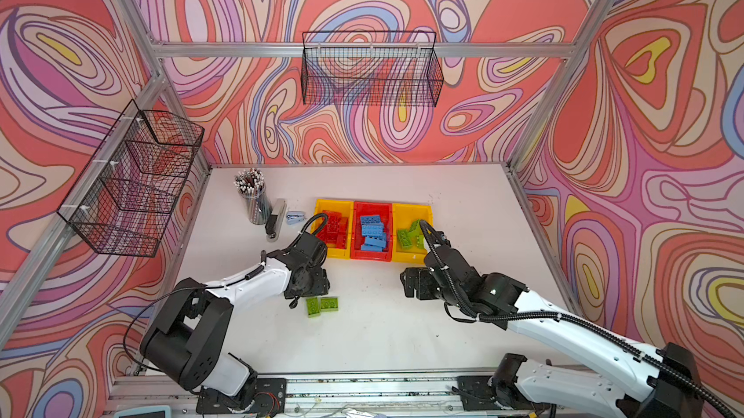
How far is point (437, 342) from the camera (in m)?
0.831
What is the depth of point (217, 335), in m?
0.453
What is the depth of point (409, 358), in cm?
80.8
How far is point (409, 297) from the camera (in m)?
0.713
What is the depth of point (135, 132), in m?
0.812
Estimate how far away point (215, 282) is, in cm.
50.5
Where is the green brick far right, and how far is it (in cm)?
(405, 236), 101.3 cm
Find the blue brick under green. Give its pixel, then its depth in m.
(377, 232), 0.998 m
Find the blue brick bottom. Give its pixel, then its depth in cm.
(374, 243), 97.5 cm
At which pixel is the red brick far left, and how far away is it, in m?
(340, 226), 0.996 m
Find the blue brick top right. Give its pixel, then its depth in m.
(369, 223), 1.038 m
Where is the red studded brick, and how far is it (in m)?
(342, 239), 0.988 m
